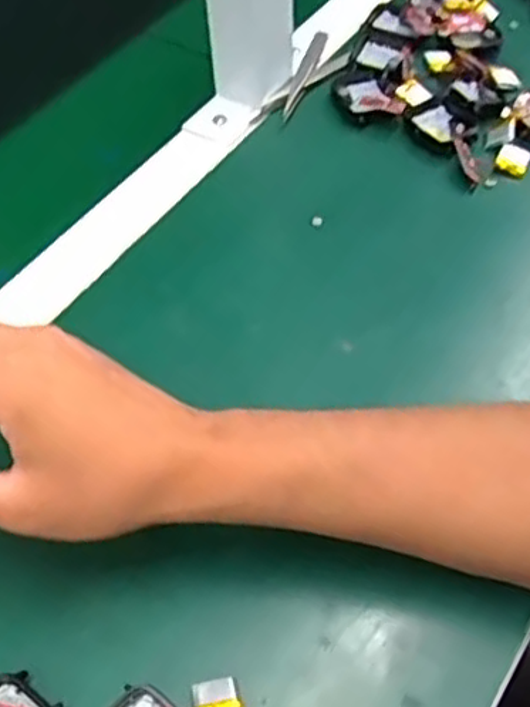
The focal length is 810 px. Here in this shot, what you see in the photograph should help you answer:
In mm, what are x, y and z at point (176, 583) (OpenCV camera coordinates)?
(-40, 104, 356)

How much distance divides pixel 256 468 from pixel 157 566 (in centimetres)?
7.9

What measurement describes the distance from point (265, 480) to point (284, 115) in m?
0.308

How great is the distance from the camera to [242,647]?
0.337 meters

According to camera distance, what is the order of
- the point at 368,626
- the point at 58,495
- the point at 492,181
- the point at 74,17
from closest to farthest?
the point at 58,495
the point at 368,626
the point at 492,181
the point at 74,17

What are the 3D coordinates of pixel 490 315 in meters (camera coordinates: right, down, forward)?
(0.127, -0.021, 0.453)

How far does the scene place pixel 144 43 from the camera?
662mm

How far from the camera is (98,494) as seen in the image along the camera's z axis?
12.27 inches

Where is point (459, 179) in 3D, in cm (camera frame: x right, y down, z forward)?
(12.1, -10.6, 51.3)

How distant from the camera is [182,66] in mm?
654

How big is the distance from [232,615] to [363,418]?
0.104 meters

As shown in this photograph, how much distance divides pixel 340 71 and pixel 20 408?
1.228 ft

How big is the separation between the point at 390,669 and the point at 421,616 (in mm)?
27

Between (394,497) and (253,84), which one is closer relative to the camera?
(394,497)

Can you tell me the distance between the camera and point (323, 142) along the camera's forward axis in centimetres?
53.4

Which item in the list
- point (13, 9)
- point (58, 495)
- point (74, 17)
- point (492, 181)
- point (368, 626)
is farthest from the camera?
point (74, 17)

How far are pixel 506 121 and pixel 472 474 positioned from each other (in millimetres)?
297

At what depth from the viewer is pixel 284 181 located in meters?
0.515

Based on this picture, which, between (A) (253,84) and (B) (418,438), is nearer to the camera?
(B) (418,438)

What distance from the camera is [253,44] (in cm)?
53.9

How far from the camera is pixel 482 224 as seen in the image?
491 mm

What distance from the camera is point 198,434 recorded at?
0.326 metres

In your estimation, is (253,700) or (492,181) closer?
(253,700)
